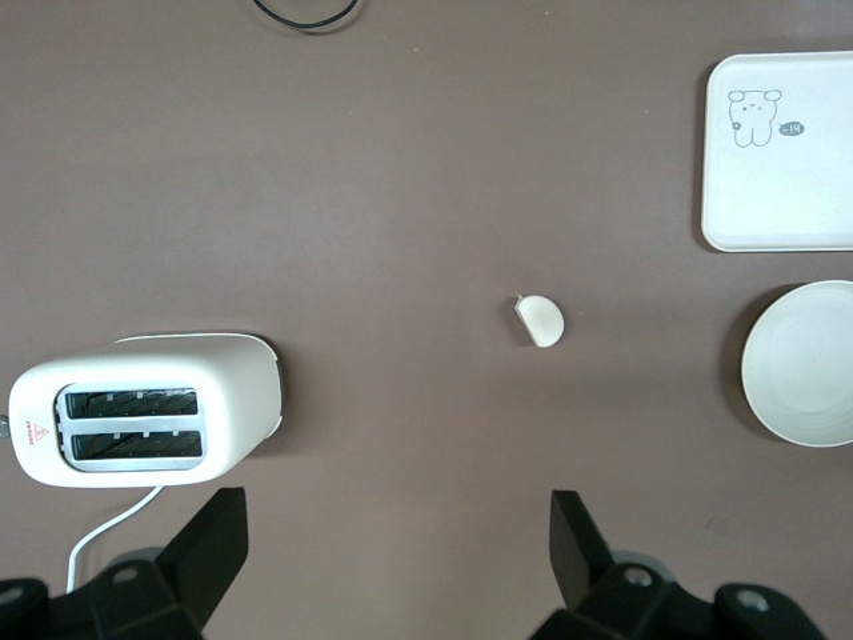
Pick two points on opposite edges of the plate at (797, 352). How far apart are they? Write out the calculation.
Real size ≈ 18.6 cm
Edges: (797, 288), (797, 443)
Size in pixels = 443 − 288 = 155 px
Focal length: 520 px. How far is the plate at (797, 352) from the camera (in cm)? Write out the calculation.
Depth = focal length × real size ÷ size in pixels = 520 × 18.6 ÷ 155 = 62.4 cm
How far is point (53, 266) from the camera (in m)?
0.63
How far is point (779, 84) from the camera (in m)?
0.59
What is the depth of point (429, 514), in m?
0.66
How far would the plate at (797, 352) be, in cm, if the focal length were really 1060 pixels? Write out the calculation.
Depth = focal length × real size ÷ size in pixels = 1060 × 18.6 ÷ 155 = 127.2 cm
